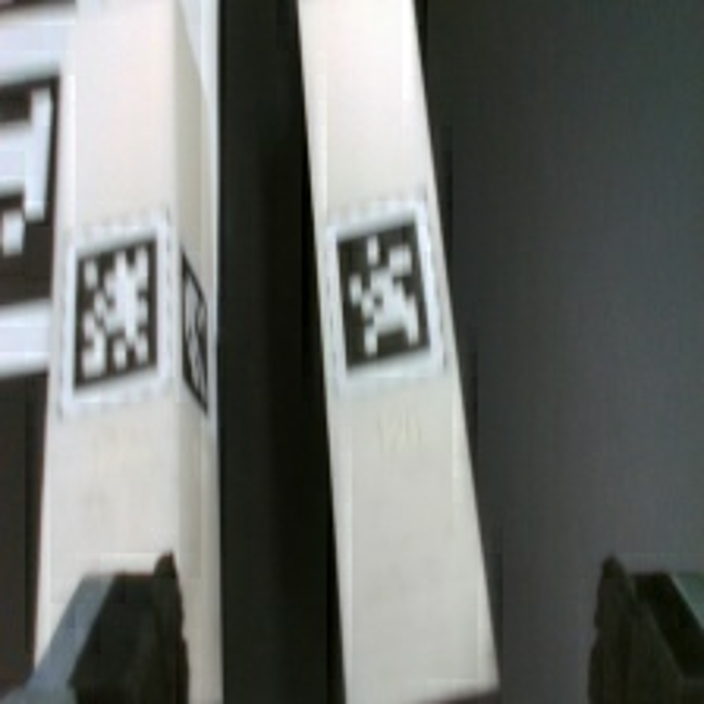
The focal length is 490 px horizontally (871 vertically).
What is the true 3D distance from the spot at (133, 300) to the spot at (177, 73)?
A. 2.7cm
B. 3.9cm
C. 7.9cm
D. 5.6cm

B

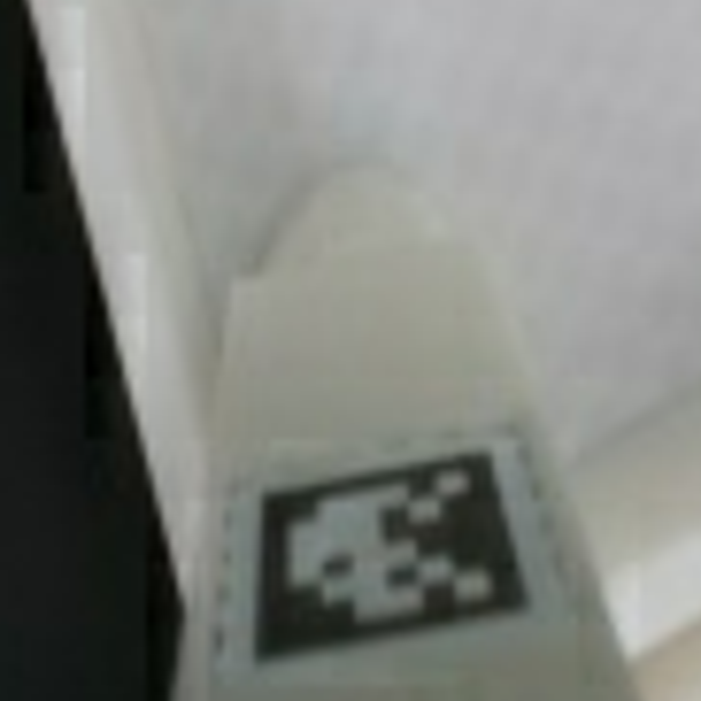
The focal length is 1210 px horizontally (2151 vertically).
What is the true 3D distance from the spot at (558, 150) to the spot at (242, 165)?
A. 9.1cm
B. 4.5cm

B

